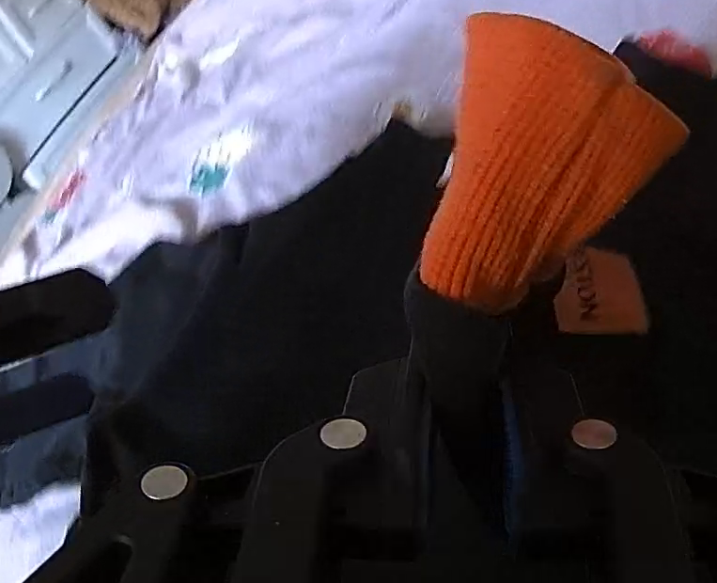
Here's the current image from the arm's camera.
the orange cuff located at <542, 163> distance from lens (metres) = 0.087
lens-to-spot at <304, 64> distance (metres) = 0.449
more remote of the spot at <414, 118> and the spot at <29, 71> = spot at <29, 71>
farther target (the spot at <559, 99>, the spot at <441, 119>) = spot at <441, 119>
the spot at <649, 33> → the orange cuff located at <542, 163> length (metres) = 0.243
